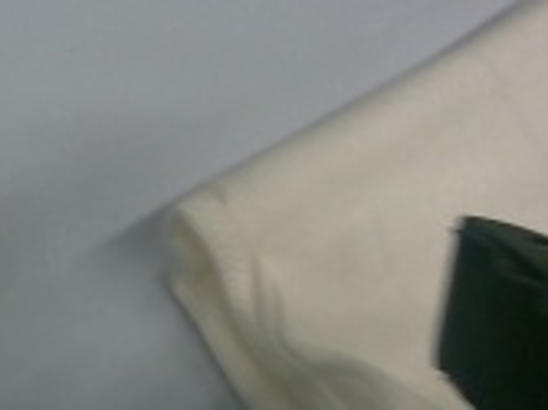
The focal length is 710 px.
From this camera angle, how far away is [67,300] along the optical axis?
0.425 ft

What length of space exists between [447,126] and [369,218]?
0.112 feet

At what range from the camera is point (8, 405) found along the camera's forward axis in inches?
4.60

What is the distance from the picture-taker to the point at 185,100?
0.527ft

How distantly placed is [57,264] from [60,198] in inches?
0.58

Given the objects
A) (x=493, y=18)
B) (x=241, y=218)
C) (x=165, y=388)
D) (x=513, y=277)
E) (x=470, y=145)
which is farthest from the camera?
(x=493, y=18)

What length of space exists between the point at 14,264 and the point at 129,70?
0.06m

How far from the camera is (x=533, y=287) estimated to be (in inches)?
3.27

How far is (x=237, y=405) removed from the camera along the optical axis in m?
0.13

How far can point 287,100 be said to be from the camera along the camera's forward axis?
0.551ft

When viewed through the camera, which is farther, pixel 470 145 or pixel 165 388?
pixel 470 145

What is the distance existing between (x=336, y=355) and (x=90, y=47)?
8.8cm

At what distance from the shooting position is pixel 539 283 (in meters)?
0.08

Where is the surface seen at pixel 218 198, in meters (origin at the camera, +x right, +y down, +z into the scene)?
(-0.012, -0.001, 0.149)

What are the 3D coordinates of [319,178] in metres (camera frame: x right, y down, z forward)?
(0.009, -0.005, 0.159)

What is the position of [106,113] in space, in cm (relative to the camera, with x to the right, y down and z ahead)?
(-3.7, -2.0, 15.4)

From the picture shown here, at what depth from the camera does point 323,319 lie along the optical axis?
0.464 ft

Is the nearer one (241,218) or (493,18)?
(241,218)

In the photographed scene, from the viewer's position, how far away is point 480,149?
174 mm

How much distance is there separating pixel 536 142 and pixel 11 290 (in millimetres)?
124

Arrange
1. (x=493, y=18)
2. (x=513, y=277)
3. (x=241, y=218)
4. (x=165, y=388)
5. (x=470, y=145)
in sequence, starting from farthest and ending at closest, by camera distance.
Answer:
(x=493, y=18) → (x=470, y=145) → (x=241, y=218) → (x=165, y=388) → (x=513, y=277)

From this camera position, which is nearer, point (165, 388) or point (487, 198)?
point (165, 388)
